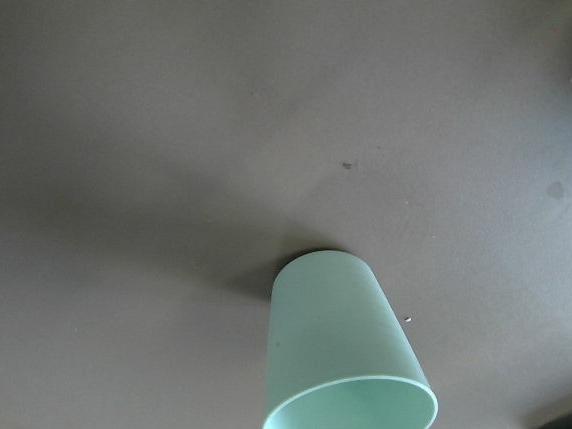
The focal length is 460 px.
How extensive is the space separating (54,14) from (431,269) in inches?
8.58

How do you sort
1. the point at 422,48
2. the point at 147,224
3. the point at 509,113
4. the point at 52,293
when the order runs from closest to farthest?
the point at 422,48 < the point at 509,113 < the point at 147,224 < the point at 52,293

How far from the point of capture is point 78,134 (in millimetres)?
193

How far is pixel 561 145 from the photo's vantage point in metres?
0.22

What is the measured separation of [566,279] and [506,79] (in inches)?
6.01

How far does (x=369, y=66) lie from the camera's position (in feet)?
0.61

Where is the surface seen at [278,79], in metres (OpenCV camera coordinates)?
(-0.003, -0.054, 0.185)

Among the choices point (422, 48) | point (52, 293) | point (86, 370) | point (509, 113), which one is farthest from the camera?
point (86, 370)

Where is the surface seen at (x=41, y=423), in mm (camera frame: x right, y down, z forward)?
(-175, 149, 329)

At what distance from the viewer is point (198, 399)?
0.33 meters

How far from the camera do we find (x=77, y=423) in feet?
1.09

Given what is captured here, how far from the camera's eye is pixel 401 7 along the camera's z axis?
0.17 m

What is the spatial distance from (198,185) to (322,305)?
0.08m

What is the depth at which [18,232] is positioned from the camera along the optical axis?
0.22 meters

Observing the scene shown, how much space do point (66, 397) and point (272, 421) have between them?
0.18 meters

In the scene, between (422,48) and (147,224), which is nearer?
(422,48)

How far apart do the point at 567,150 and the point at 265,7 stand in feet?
0.52

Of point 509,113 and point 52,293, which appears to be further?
point 52,293

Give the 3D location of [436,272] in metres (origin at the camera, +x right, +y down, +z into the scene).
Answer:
(0.087, 0.034, 0.266)

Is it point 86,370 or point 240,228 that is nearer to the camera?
point 240,228

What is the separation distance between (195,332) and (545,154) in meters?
0.21

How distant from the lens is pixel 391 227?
0.791ft

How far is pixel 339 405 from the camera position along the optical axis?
0.779 ft
